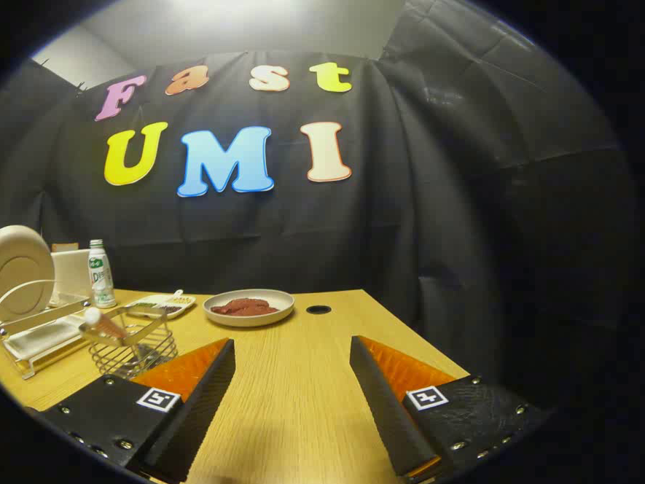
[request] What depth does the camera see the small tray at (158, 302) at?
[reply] ~46.7 centimetres
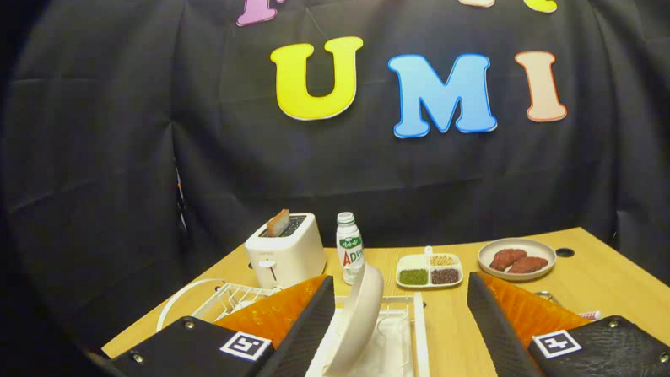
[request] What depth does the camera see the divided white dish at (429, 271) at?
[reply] ~55.7 centimetres
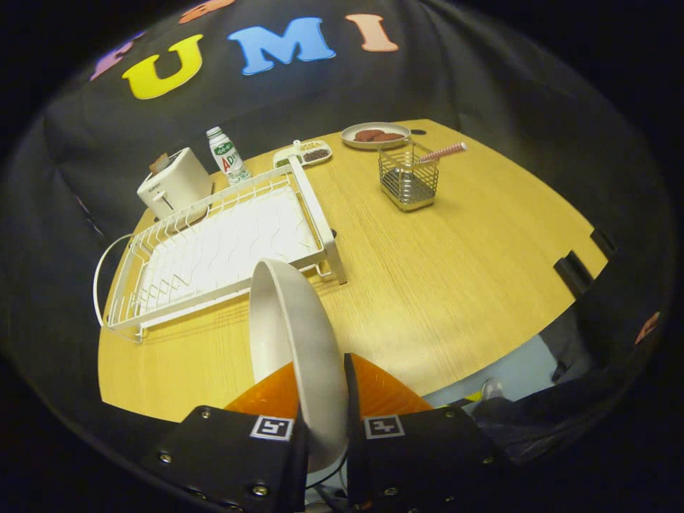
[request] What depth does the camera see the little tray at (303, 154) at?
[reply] ~54.1 centimetres
